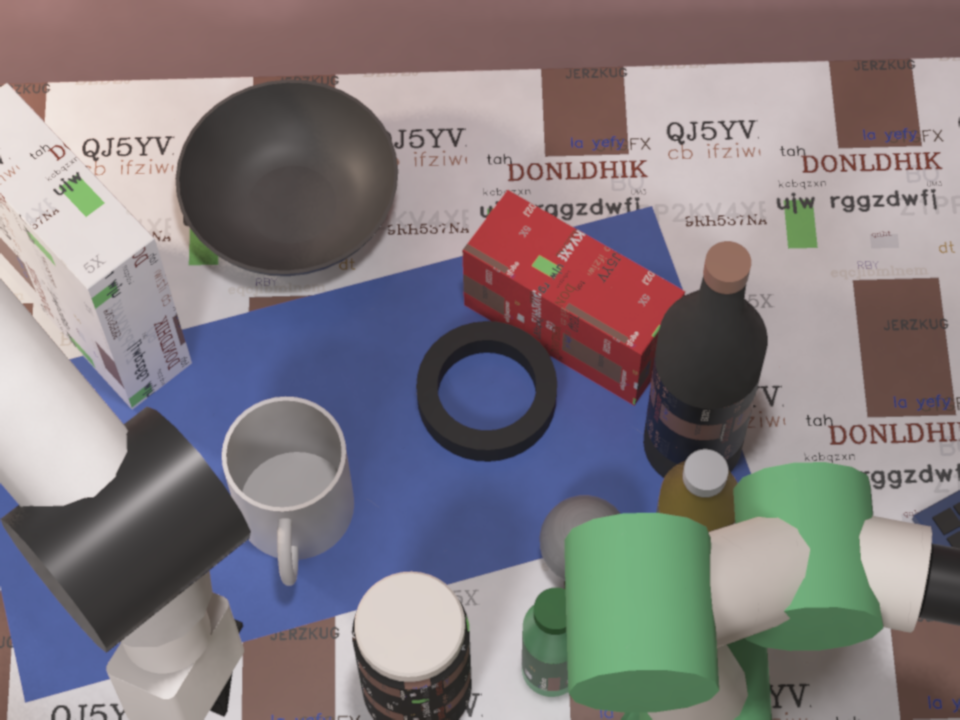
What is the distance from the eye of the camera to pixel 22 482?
44.81 inches

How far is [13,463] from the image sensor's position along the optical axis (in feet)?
3.72

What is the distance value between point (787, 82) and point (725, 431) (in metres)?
0.38

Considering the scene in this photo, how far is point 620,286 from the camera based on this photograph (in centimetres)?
168.1

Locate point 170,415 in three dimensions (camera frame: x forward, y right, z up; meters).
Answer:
(1.744, -0.240, -0.043)

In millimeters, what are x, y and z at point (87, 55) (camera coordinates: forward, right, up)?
(2112, -368, 286)

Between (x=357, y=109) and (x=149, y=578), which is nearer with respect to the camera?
(x=149, y=578)

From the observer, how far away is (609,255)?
169.2cm

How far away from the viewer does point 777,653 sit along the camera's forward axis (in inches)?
65.32

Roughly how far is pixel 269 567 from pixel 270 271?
0.752 feet

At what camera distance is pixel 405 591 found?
1522 millimetres

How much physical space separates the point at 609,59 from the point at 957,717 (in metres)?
0.78

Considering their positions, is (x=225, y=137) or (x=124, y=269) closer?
(x=124, y=269)

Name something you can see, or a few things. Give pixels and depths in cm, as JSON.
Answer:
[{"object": "mug", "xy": [289, 473], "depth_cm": 171.8}]

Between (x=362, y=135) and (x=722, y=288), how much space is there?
1.490 ft

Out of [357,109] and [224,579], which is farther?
[357,109]

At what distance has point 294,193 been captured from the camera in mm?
1821

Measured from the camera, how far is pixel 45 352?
1.14 meters
